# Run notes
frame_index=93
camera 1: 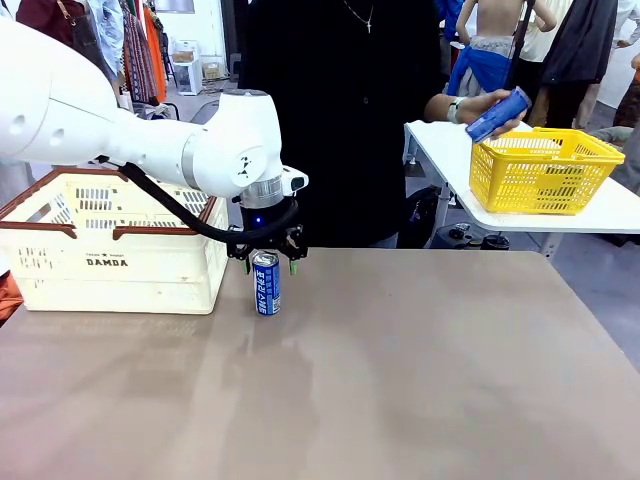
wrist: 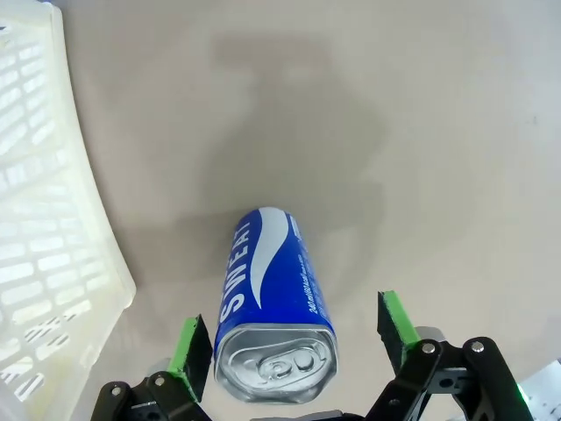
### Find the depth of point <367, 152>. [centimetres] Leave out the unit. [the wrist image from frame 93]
22.5

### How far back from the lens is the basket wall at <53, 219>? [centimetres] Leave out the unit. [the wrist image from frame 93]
15.6

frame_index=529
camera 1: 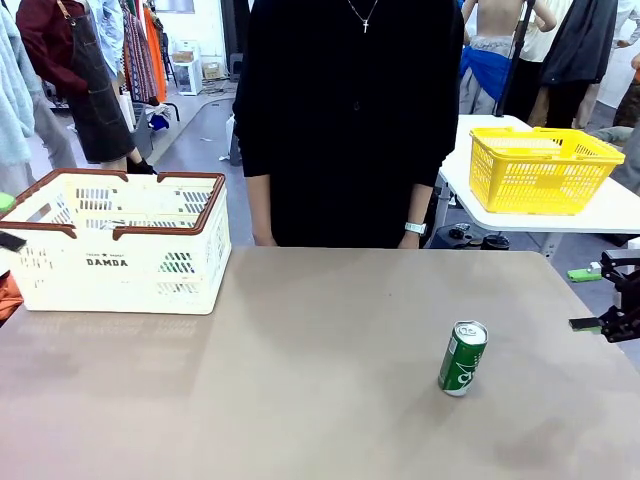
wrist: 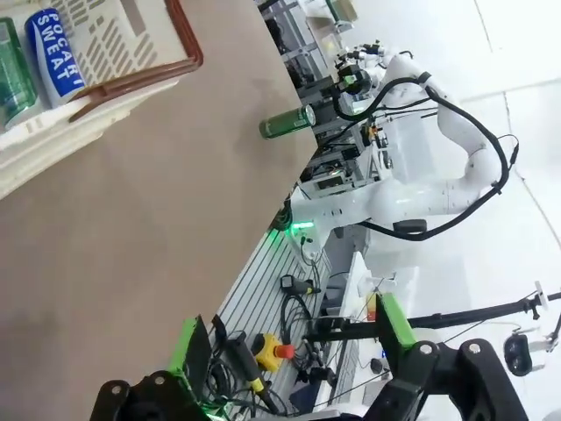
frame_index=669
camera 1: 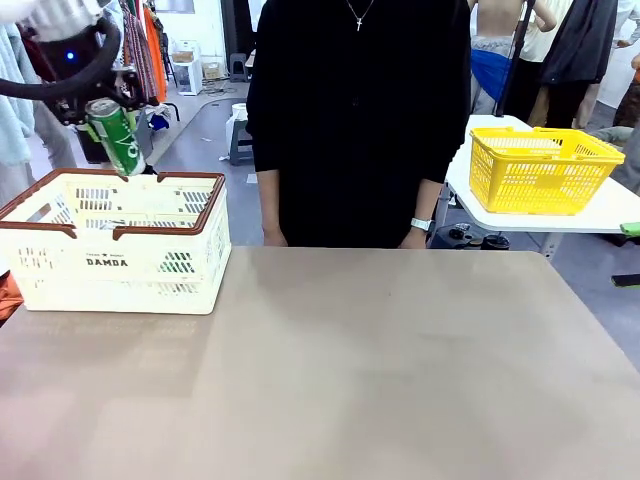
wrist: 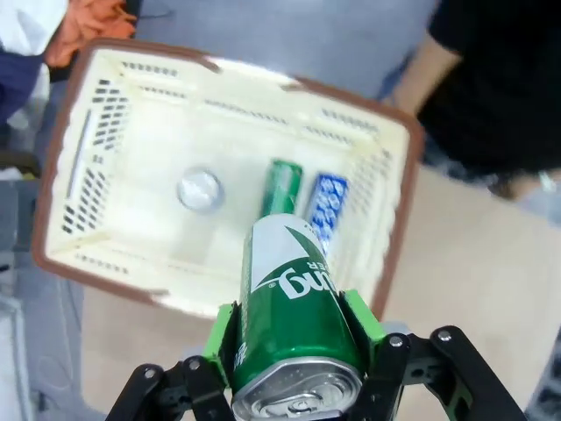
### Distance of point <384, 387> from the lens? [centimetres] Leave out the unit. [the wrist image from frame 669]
8.0

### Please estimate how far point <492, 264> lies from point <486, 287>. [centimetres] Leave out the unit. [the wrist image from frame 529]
32.5

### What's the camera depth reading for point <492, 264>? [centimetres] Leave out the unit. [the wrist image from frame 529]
277.0

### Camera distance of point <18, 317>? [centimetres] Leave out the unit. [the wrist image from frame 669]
122.8

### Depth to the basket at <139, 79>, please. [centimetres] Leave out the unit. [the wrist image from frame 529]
20.8

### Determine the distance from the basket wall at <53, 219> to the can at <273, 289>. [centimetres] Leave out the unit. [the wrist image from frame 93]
13.9

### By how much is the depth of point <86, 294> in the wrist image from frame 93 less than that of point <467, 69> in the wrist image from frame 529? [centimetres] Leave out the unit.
312.5

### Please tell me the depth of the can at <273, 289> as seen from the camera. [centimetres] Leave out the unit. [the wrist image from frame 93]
12.5

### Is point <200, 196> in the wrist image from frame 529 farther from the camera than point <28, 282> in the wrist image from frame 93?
yes

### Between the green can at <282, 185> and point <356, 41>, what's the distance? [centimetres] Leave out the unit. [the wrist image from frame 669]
113.0

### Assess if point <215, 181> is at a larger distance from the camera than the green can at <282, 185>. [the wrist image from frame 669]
no

